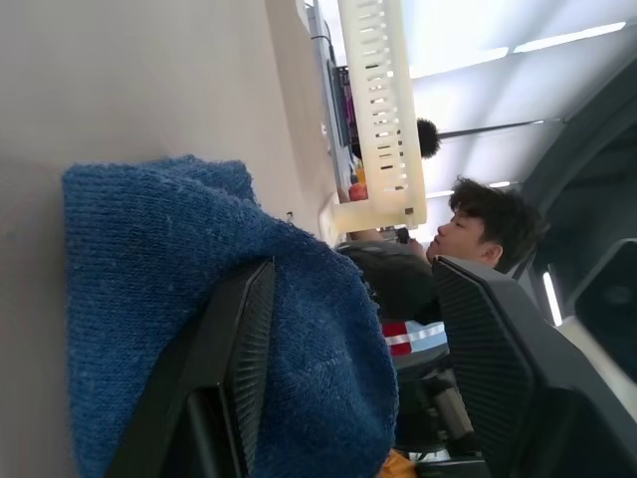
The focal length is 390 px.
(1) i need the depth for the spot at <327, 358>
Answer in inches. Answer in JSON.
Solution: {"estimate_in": 4.1}
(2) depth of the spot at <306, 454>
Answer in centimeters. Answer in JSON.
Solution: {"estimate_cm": 10.0}
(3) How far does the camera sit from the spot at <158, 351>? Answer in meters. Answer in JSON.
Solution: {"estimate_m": 0.078}
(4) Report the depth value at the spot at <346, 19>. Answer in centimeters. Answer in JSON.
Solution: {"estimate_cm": 30.9}
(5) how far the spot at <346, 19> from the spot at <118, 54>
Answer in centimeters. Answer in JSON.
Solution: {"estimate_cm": 25.4}
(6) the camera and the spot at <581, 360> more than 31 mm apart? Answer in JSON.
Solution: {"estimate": true}
